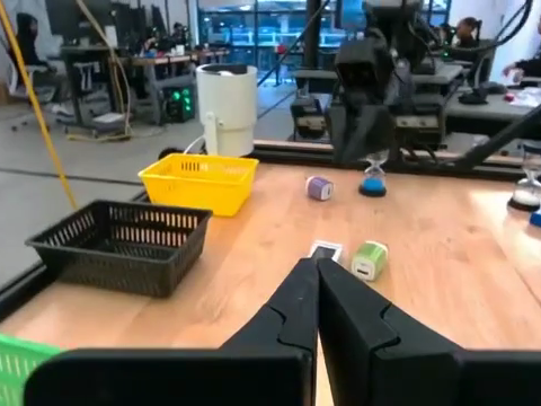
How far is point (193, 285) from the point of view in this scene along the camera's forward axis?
1.242ft

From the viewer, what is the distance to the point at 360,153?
1.300 ft

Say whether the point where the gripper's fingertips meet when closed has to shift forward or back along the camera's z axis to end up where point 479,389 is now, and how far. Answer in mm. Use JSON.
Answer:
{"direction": "back", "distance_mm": 74}

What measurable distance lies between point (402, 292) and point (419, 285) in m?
0.024

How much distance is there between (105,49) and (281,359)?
13.817 ft

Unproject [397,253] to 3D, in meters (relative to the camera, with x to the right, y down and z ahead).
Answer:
(0.153, 0.061, 0.436)

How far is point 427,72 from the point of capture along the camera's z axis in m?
0.959

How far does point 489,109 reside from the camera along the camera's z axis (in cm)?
91.3

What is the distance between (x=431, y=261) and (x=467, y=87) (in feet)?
3.005

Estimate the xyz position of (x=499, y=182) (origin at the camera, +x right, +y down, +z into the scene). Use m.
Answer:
(0.420, -0.038, 0.655)

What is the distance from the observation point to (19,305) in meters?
0.348

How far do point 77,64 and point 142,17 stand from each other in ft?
2.810

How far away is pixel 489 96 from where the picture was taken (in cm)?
111.5

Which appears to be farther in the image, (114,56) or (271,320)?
(114,56)

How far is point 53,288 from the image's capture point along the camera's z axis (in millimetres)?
375

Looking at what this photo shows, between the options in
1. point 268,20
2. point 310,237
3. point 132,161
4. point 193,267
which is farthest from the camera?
point 268,20

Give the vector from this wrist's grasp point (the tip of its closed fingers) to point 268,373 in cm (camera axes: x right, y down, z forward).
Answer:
(-1.3, -0.4, -7.4)

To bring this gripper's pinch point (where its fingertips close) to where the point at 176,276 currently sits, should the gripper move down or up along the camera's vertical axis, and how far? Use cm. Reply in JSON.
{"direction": "down", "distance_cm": 5.3}

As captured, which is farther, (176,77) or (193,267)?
(176,77)

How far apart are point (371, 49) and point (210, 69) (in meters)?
0.338

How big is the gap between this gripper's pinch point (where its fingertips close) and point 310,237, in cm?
36.5

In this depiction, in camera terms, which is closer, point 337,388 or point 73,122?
point 337,388

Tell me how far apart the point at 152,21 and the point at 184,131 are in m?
1.211

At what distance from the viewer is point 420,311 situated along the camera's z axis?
341mm

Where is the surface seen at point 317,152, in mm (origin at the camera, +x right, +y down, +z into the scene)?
(97, -104, 759)

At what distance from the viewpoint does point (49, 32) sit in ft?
11.832

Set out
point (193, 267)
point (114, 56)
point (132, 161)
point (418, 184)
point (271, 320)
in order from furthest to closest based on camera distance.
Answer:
point (114, 56) → point (132, 161) → point (418, 184) → point (193, 267) → point (271, 320)
